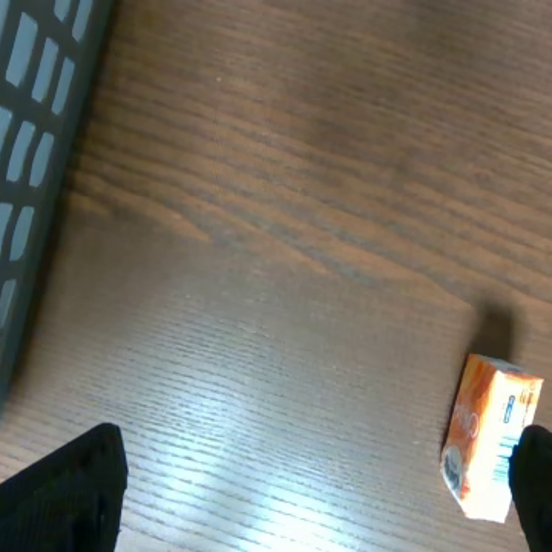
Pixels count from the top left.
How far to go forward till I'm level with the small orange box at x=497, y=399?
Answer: Approximately 12.2 cm
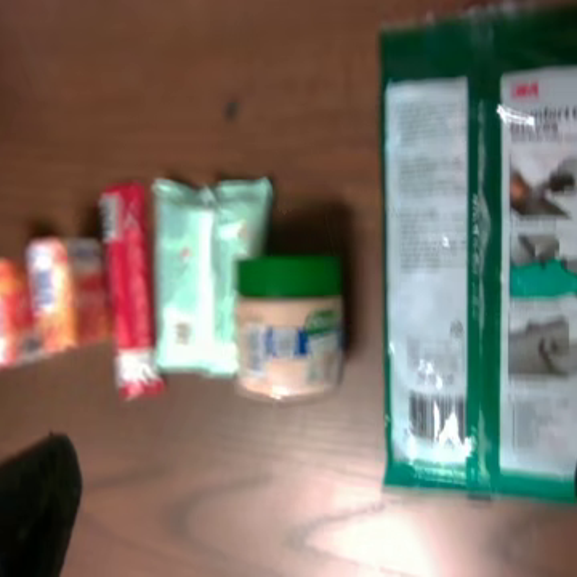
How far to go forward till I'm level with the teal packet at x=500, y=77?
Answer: Approximately 26.0 cm
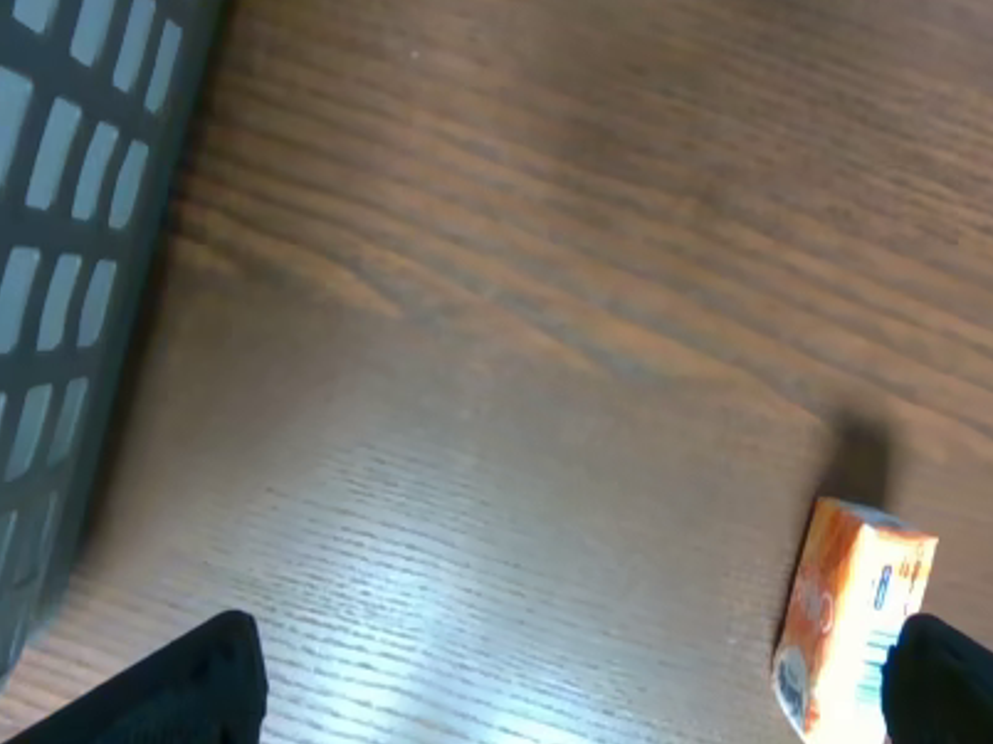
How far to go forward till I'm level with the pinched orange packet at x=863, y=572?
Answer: Approximately 12.2 cm
